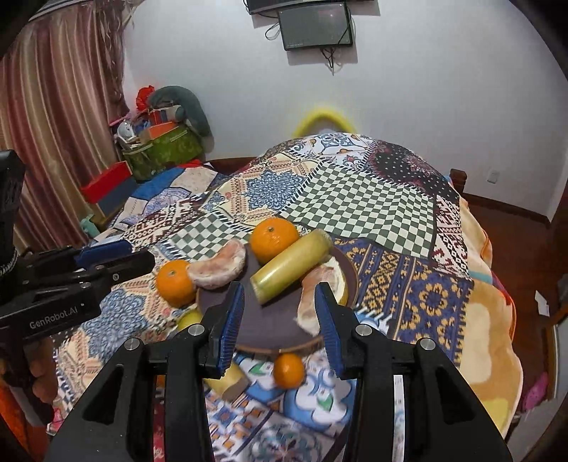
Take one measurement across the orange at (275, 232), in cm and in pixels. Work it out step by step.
True span ≈ 6.3 cm
Endpoints: (252, 250), (290, 222)
Span in the image = √((290 - 252)² + (250 - 222)²) = 47 px
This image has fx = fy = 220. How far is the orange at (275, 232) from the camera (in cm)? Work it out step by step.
Distance = focal length · true span / span in the image = 220 · 6.3 / 47 = 29.5 cm
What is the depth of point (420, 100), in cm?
88.5
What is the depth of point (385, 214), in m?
0.343
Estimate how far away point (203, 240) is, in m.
0.361
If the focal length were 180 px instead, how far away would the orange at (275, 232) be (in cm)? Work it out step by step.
Distance = focal length · true span / span in the image = 180 · 6.3 / 47 = 24.1 cm
